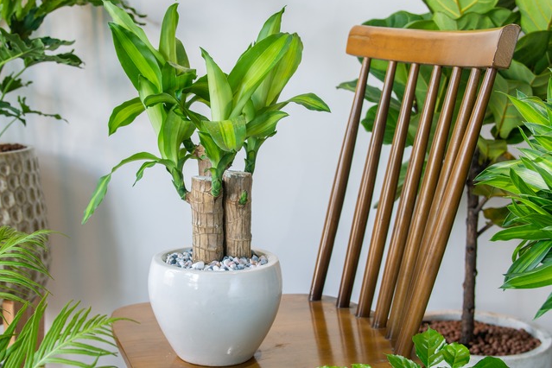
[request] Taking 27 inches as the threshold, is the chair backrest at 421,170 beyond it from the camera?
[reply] Yep
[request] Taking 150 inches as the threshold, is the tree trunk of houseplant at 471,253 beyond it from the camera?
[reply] Nope
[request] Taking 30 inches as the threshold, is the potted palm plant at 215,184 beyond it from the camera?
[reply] Yep
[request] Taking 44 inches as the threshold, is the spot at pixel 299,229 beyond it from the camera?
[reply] Yep
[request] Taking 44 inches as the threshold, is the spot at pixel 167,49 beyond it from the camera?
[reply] Yep
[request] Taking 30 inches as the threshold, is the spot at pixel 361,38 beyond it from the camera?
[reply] Yep
